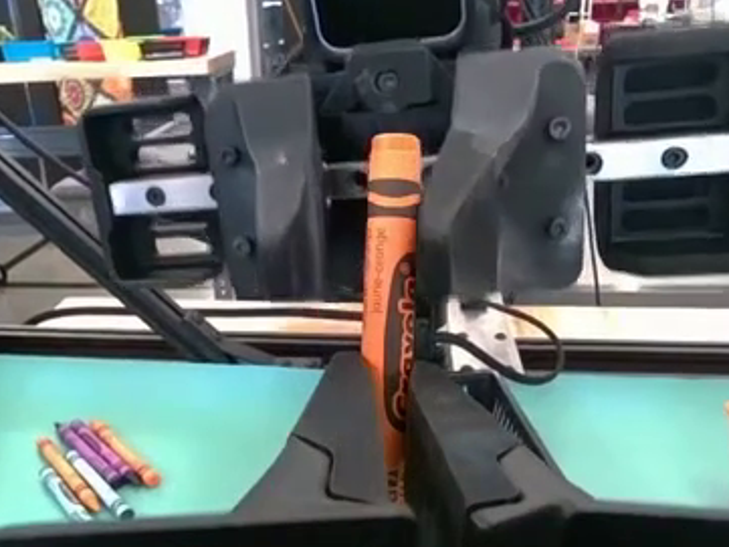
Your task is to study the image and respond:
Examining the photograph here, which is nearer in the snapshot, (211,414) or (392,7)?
(392,7)

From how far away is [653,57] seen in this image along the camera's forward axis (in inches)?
6.74

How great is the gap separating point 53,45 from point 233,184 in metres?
2.406

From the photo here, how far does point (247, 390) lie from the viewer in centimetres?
49.0

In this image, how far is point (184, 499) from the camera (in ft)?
1.249

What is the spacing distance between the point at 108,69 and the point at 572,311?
74.68 inches

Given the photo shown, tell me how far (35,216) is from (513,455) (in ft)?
1.512

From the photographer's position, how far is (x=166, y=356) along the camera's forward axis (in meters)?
0.534

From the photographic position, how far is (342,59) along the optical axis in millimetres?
189

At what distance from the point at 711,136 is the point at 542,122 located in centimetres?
5.3

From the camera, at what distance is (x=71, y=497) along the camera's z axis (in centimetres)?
37.5

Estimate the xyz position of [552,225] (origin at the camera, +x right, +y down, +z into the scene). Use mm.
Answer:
(45, -12, 160)

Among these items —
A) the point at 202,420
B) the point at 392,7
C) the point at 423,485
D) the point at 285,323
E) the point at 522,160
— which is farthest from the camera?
the point at 285,323

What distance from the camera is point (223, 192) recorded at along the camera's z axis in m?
0.180

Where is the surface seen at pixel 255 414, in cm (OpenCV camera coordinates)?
(-7.8, 10.1, 46.1)

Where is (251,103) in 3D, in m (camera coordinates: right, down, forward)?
(-0.030, -0.045, 0.173)

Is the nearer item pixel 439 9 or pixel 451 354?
pixel 439 9

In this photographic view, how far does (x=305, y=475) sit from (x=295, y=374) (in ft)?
1.467

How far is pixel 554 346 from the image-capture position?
528 mm

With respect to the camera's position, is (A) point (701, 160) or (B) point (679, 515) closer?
(B) point (679, 515)

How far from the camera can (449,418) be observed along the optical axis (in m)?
0.082

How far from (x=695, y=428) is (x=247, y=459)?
0.300 metres

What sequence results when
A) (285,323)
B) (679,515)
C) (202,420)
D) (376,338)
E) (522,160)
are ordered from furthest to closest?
(285,323) > (202,420) > (522,160) > (376,338) > (679,515)
